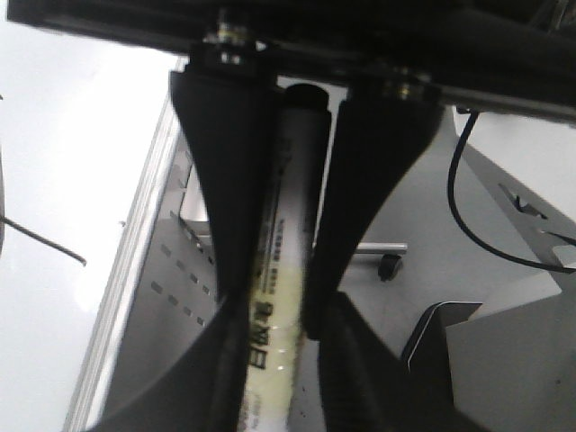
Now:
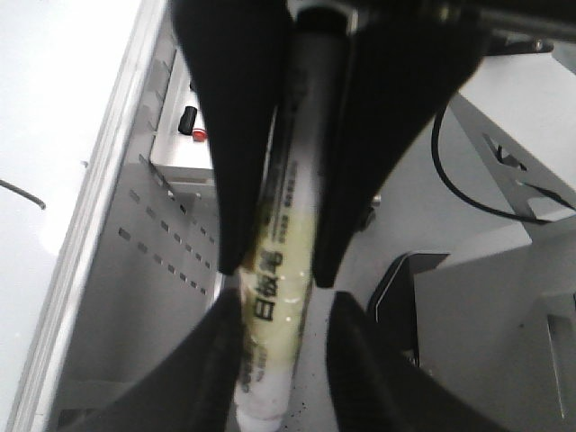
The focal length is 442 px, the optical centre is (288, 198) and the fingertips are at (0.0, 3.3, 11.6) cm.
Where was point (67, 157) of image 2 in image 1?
[106, 218]
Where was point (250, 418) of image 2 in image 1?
out of view
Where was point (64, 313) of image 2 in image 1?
[103, 365]
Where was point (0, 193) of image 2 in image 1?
[47, 252]
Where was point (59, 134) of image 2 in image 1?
[100, 197]
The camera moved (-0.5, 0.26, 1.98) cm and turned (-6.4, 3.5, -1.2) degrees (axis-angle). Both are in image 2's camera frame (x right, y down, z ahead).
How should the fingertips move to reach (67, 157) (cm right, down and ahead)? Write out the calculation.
Same point in image 1: (106, 218)
Lens distortion: small
Without the rotation = (106, 218) rotated by (6.4, -3.5, 1.2) degrees = (73, 164)
Disparity in y = 164 - 157 = 7 px, too small to triangulate
Estimated depth ≈ 28.3 cm
Right of the camera ≈ -14.0 cm
Down from the camera ≈ -2.5 cm
From the fingertips = (right, down, depth) - fingertips = (-14.0, -2.5, 28.3) - (0.0, 3.3, 11.6) = (-14.0, -5.8, 16.7) cm
Would closing now pinch that exact spot? no
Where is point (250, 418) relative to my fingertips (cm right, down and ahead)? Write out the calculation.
Same point in image 1: out of view, so can't triangulate
Estimated depth ≈ 11.9 cm
Right of the camera = (x - centre x) * depth / focal length = (250 - 288) * 11.9 / 442 = -1.0 cm
Down from the camera = (y - centre y) * depth / focal length = (418 - 198) * 11.9 / 442 = 5.9 cm
From the fingertips = (right, down, depth) - fingertips = (-1.0, 5.9, 11.9) - (0.0, 3.3, 11.6) = (-1.0, 2.6, 0.3) cm
Would closing now pinch that exact spot? no
